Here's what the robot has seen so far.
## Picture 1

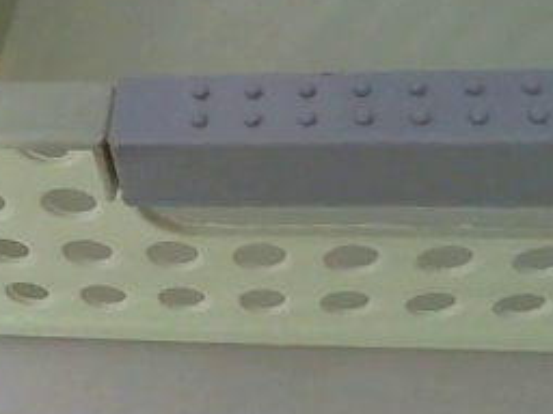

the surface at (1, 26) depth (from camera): 8.7 inches
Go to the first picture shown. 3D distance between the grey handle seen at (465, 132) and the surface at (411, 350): 3.2 inches
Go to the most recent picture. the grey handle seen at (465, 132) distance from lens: 4.0 inches
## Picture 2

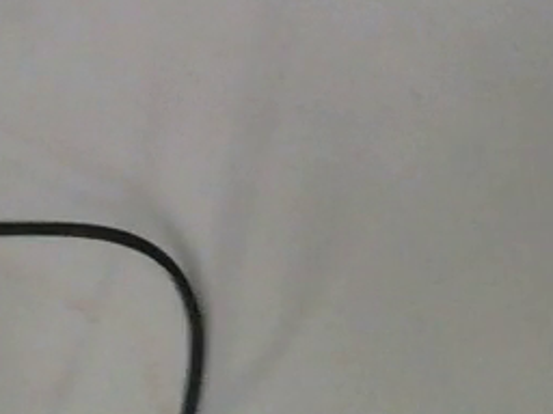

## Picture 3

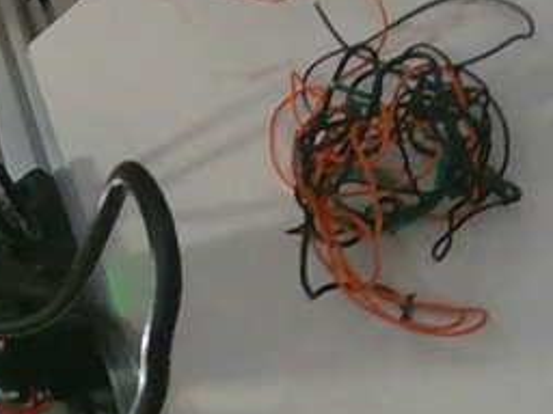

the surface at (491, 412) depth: 12.2 inches
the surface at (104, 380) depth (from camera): 15.4 inches
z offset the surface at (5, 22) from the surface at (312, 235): 7.9 inches
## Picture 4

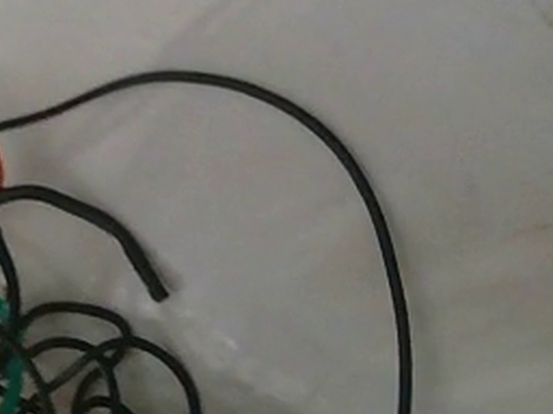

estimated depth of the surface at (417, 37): 4.9 inches
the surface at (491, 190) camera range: 4.9 inches
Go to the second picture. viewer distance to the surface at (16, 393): 6.5 inches
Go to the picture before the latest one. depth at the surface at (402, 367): 13.1 inches
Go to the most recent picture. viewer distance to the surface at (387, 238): 5.1 inches
